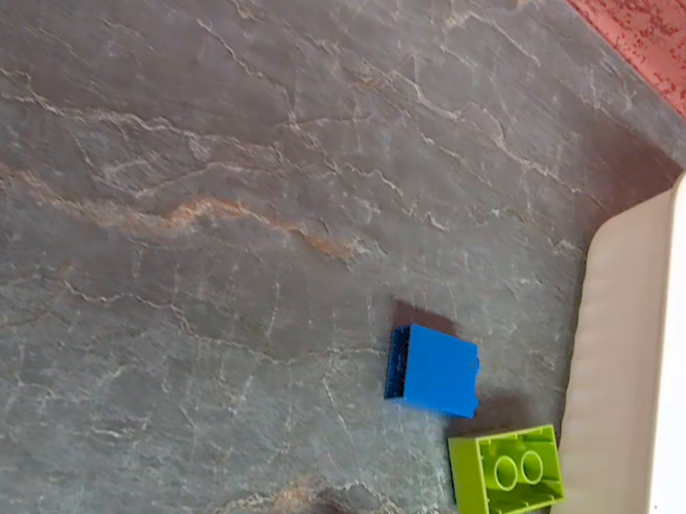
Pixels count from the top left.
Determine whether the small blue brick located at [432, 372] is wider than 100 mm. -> Nope
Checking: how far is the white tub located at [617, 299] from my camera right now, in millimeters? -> 296
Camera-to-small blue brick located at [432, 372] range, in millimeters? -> 253
